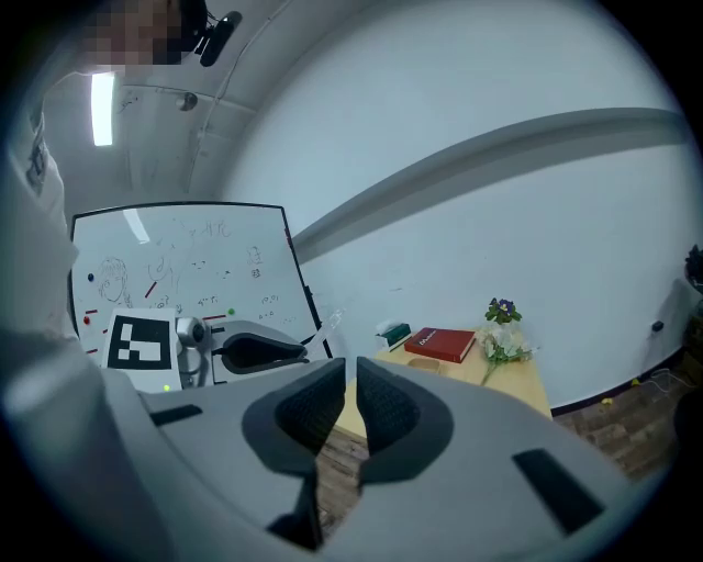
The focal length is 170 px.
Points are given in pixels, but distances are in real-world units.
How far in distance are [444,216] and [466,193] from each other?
14.0cm

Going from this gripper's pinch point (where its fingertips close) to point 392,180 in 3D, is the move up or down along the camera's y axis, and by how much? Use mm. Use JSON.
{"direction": "up", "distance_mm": 479}

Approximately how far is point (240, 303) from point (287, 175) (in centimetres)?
86.3

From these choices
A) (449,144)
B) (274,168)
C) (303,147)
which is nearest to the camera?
(449,144)

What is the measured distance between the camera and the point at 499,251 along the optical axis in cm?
55.1

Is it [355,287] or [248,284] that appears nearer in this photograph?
[248,284]

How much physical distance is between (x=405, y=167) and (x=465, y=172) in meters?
0.274

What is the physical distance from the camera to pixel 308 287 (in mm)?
1009

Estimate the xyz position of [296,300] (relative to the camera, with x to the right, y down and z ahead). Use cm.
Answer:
(-32.3, 12.5, 93.7)

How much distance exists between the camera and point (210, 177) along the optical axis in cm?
170.5

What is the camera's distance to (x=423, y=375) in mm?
77

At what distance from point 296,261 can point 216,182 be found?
234.2cm

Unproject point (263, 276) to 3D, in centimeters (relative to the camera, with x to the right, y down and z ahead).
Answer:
(-46.7, -1.4, 81.8)

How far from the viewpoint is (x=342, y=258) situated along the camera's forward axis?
1005 mm

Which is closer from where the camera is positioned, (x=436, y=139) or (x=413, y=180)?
(x=436, y=139)

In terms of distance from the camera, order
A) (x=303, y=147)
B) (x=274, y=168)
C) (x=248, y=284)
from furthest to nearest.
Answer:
(x=274, y=168) → (x=303, y=147) → (x=248, y=284)

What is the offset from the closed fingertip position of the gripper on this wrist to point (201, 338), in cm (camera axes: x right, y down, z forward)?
(-14.1, 0.6, 1.9)

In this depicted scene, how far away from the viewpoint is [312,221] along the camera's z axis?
0.891 metres

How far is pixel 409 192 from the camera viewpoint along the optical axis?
713mm

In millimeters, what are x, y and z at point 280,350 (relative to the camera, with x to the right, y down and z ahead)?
(-82, 84, 176)

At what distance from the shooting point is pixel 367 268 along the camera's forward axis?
3.019 feet

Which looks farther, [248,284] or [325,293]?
[325,293]

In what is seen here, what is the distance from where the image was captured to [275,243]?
3.009ft

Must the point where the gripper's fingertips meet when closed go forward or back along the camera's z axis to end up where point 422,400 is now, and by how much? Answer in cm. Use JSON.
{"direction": "back", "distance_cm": 4.9}

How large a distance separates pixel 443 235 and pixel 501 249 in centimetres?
25.8

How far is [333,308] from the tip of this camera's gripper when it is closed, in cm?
104.3

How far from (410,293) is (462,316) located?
0.904 ft
